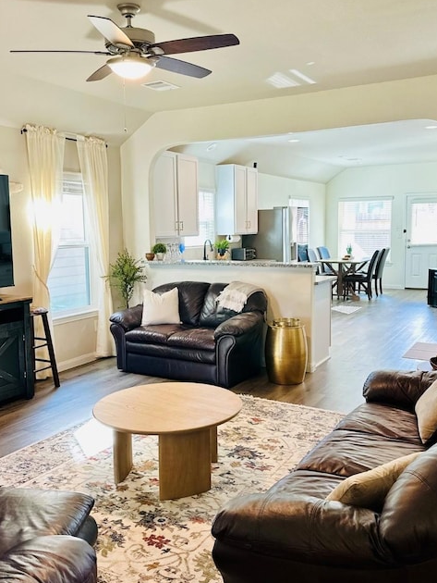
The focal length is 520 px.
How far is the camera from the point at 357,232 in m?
12.4

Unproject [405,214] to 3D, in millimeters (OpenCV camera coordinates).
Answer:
(4181, -1733, 11610)

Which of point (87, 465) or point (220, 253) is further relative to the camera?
point (220, 253)

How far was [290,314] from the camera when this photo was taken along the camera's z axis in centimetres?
542

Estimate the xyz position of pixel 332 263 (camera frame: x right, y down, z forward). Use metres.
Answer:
(2.27, -0.57, 10.36)

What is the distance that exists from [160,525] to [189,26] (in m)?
2.97

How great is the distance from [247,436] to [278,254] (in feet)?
17.6

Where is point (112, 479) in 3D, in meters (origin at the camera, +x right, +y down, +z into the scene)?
(-0.66, 1.16, 3.23)

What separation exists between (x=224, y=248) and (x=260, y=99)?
2.37 m

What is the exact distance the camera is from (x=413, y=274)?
1161 cm

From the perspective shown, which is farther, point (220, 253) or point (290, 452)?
point (220, 253)

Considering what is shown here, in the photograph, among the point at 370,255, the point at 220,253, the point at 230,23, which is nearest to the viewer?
the point at 230,23

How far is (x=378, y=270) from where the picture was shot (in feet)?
34.8

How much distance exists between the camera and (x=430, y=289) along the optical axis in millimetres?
9573

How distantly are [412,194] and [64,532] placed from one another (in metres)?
11.2

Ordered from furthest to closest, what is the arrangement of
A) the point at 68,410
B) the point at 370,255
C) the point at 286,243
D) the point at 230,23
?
the point at 370,255 → the point at 286,243 → the point at 68,410 → the point at 230,23

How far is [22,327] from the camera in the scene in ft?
15.1

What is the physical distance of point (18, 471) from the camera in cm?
331

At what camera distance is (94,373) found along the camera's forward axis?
216 inches

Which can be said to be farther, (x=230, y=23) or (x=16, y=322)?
(x=16, y=322)

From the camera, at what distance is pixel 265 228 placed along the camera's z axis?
8942mm

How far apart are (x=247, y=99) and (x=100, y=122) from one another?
1.60 metres

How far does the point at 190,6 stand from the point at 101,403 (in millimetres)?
2420
